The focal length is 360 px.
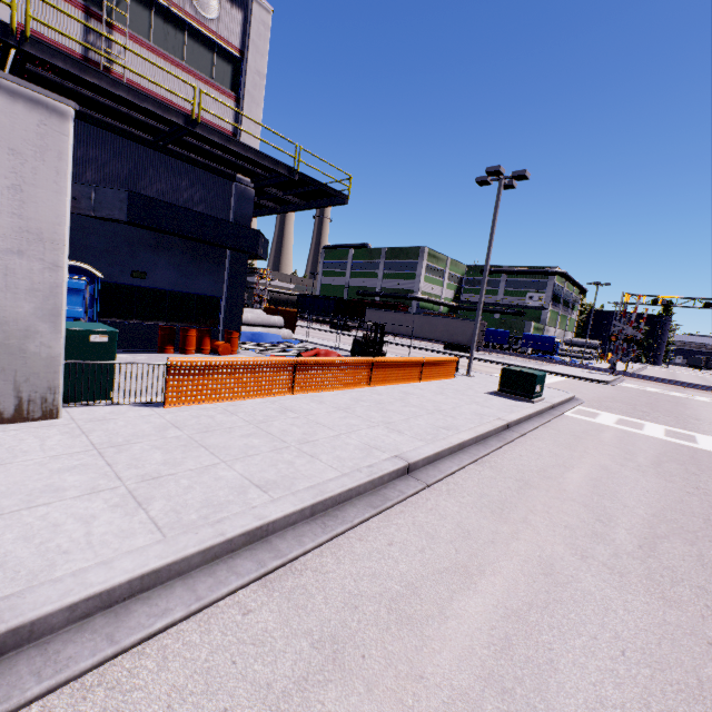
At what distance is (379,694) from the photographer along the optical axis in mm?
2514

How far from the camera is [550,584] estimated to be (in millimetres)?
3889

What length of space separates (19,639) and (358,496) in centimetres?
353

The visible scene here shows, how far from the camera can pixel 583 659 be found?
302 centimetres

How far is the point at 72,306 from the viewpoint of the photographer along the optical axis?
10.9 meters

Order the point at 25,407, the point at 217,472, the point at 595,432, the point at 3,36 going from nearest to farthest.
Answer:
the point at 217,472 < the point at 25,407 < the point at 3,36 < the point at 595,432

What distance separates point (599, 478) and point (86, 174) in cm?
1709

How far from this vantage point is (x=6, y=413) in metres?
5.42

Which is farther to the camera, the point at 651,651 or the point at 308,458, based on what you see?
the point at 308,458

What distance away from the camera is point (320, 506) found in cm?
451

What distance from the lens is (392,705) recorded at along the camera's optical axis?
8.05 ft

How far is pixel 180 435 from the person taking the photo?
5.91 m

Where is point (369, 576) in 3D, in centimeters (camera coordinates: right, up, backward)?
(14, -226, -364)

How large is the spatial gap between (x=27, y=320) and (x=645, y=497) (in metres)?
10.9

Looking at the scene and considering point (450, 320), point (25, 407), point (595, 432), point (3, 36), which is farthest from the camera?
point (450, 320)

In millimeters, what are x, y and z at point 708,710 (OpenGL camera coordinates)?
(2691, -2708, -2721)

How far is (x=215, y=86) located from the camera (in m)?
14.5

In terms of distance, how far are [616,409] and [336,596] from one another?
17205mm

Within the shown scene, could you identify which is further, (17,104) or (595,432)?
(595,432)

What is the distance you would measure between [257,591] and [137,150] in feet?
50.2

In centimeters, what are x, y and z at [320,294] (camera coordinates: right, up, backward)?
(-735, 1294, -7462)

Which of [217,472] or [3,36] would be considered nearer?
[217,472]

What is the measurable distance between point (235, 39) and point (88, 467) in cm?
1782
